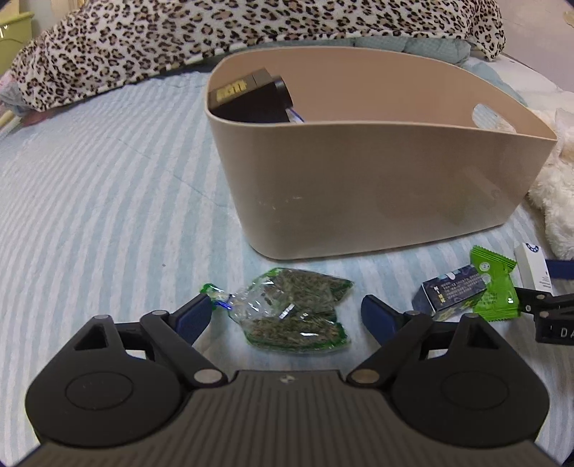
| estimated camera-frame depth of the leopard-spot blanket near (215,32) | 44 cm. |
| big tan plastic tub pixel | (377,190) |
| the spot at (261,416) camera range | 5 cm. |
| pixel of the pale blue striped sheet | (107,187) |
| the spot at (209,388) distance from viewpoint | 6 cm. |
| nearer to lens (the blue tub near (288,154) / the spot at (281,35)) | No blue tub in view. |
